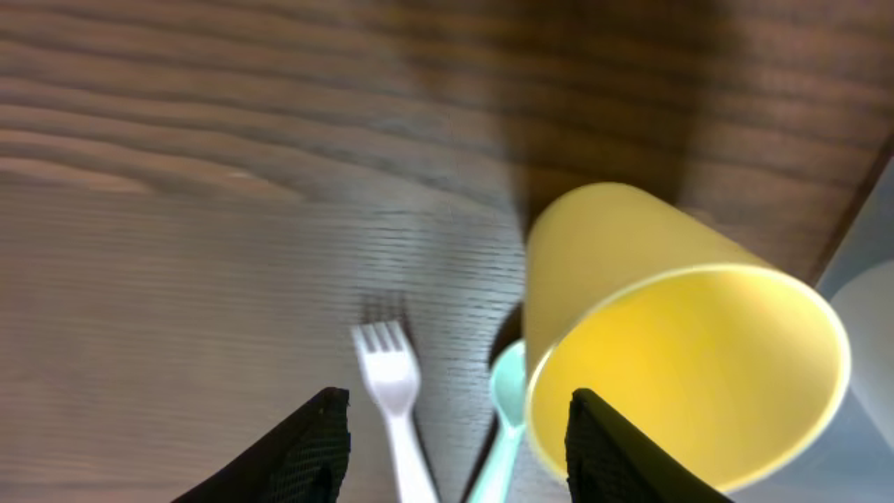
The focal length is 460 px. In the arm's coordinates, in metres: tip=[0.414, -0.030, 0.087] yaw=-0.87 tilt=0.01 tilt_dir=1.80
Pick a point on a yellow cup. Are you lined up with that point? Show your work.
Yellow cup: pixel (672, 326)
Where the gripper would land: (451, 229)
Offset right in the image ≈ 0.078 m
Offset up in the image ≈ -0.020 m
Image right, in the arm's axes = (cos(yaw), sin(yaw)) = (cos(-0.87), sin(-0.87)) = (0.645, -0.764)
Image up, in the arm's axes = (-sin(yaw), cos(yaw)) = (0.764, 0.645)
Move = offset right × image right + offset up × image up = 0.078 × (0.645, -0.764) + (-0.020) × (0.764, 0.645) = (0.035, -0.072) m
Target = tip + move = (0.414, -0.030) + (0.035, -0.072) = (0.449, -0.102) m
Distance to move = √(0.035² + (-0.072)²) = 0.080 m
Lined up (within 0.02 m)? 0.080 ≥ 0.02, so no
